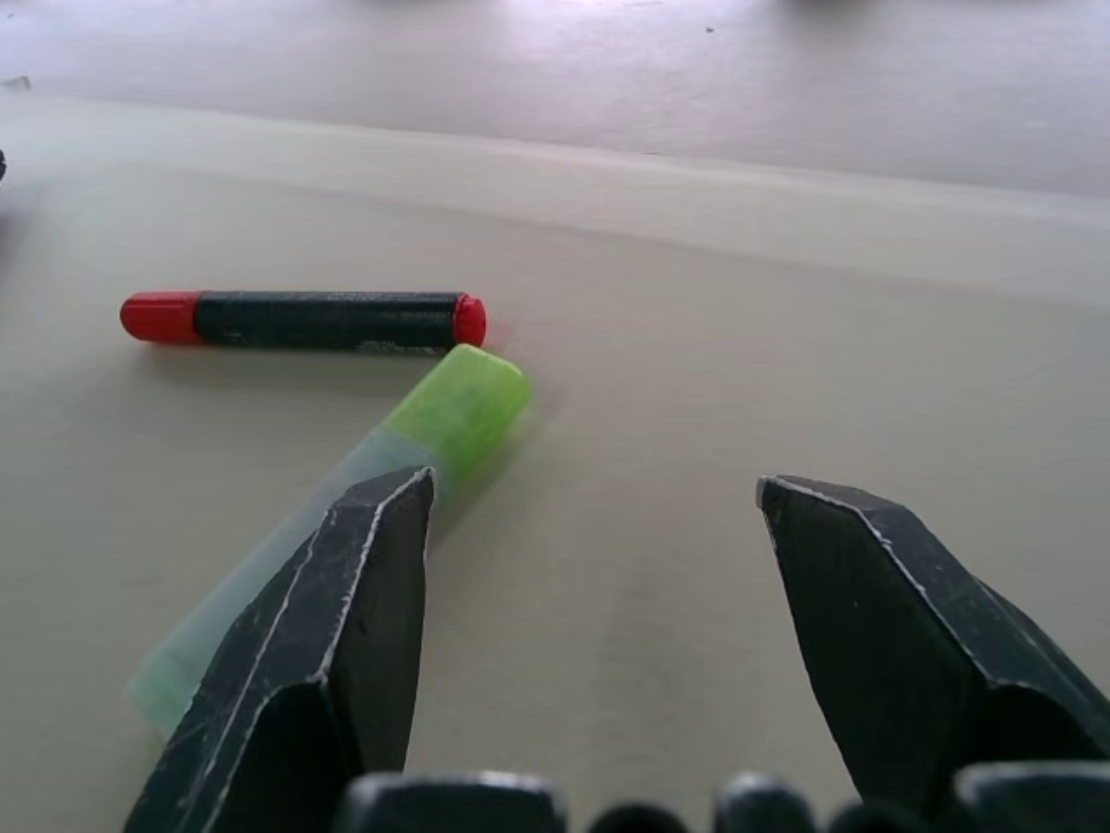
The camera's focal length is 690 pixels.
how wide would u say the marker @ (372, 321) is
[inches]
0.6 in.
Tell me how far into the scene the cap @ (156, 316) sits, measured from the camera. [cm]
19.0 cm.
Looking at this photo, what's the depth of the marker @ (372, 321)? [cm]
17.6 cm.
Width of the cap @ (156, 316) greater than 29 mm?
No.
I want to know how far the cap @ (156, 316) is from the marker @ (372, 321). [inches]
2.6 in.
